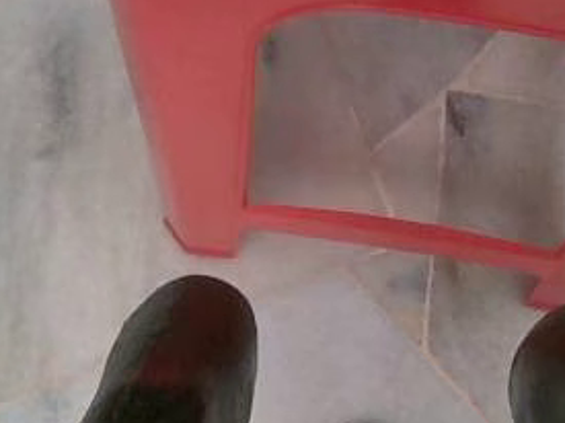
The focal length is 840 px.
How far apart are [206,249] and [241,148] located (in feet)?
0.76

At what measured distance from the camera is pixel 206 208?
0.52m

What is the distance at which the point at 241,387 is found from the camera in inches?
4.96

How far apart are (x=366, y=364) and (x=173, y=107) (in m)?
0.34

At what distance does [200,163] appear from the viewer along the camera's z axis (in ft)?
1.43

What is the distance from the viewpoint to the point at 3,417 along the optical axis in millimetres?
640

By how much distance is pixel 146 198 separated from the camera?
2.207 ft

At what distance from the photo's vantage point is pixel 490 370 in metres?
0.64

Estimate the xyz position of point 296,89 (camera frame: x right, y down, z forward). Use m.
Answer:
(0.011, -0.096, 0.689)

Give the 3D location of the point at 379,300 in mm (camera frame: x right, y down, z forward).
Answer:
(74, 71, 652)

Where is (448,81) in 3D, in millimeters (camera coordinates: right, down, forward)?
(133, -103, 688)

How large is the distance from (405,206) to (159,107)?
0.34m

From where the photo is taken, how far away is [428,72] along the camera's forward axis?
2.262 ft

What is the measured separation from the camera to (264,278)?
0.66 meters

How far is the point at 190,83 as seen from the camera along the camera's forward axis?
339 millimetres
